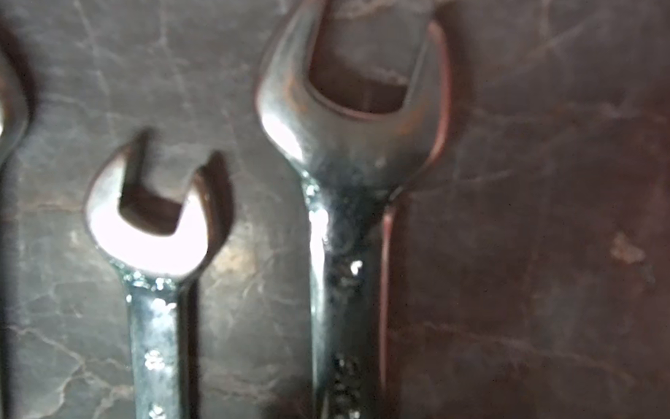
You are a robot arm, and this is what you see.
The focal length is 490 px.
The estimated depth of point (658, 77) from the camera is 3in.
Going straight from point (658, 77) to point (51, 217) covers 4in.
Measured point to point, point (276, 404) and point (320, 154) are 2in apart.
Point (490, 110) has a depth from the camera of 3in.
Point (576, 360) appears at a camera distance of 3in.
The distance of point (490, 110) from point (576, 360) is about 2in.
